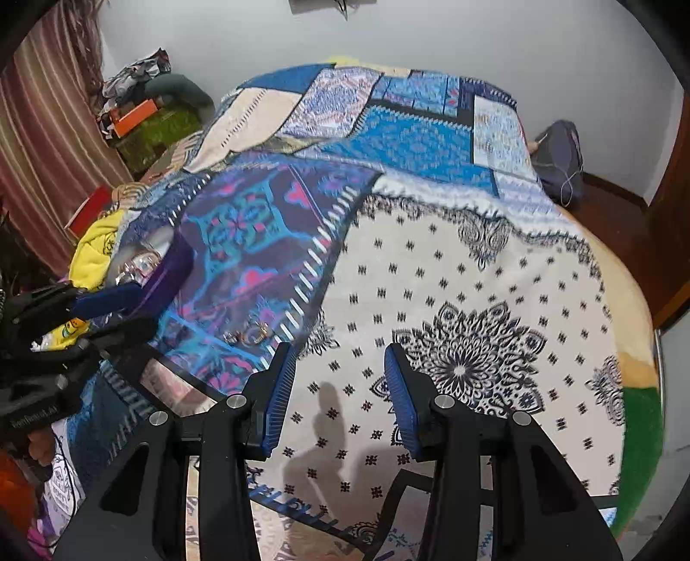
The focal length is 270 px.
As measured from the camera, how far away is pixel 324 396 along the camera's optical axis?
6.19 inches

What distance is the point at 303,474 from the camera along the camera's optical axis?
12.7cm

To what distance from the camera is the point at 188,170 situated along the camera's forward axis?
457mm

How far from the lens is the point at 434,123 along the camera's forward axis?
1.409ft

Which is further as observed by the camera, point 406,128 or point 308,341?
point 406,128

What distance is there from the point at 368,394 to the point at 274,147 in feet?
1.11

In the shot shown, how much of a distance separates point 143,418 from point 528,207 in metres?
0.43

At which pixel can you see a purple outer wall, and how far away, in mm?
(170, 276), 204 mm

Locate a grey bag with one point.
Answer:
(561, 151)

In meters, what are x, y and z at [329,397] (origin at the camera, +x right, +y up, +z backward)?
(-0.004, -0.070, -0.157)

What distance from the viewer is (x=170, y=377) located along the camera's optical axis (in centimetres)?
16.9

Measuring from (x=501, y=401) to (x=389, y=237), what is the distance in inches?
5.44

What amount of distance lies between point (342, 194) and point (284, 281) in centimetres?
9.7

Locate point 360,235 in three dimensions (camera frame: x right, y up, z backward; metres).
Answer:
(0.018, 0.038, -0.202)

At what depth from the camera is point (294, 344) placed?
184mm

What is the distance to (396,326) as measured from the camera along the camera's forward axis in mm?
177

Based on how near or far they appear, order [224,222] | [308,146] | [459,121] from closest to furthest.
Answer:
[224,222] → [308,146] → [459,121]

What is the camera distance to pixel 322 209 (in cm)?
22.3

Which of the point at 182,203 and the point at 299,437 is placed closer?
the point at 299,437
